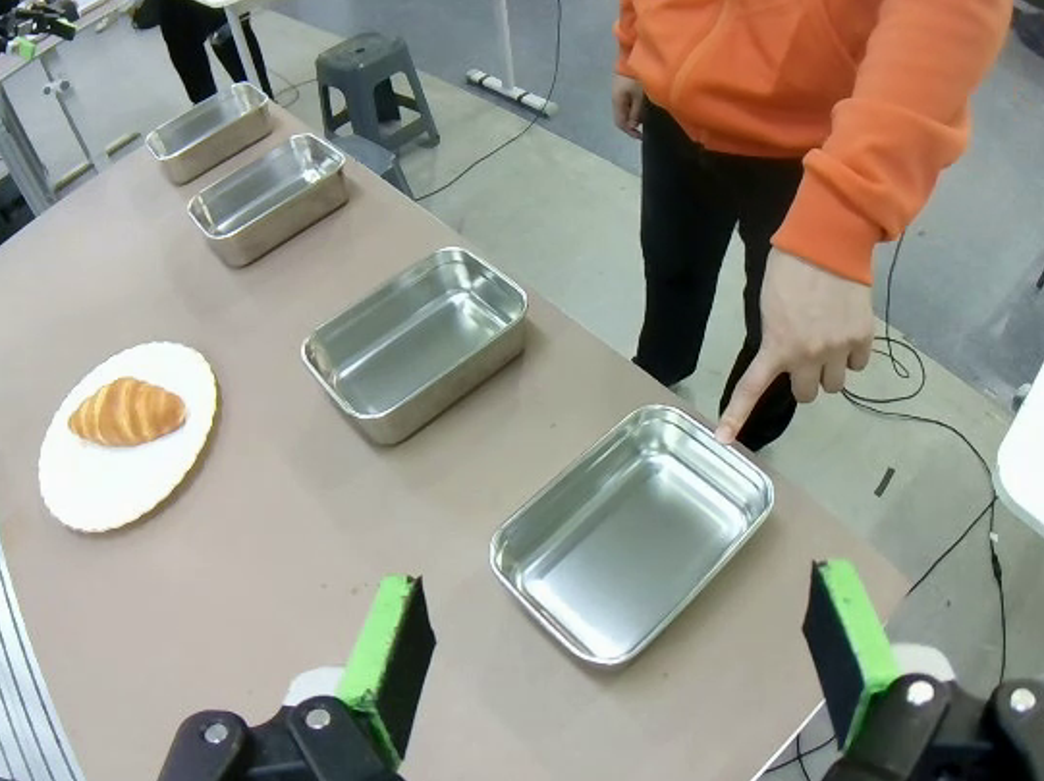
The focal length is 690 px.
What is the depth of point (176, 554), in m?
0.51
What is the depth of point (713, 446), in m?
0.51
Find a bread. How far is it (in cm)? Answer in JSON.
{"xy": [128, 411], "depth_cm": 55.6}
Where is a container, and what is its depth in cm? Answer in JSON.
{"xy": [633, 527], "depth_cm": 52.0}
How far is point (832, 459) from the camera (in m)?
1.57
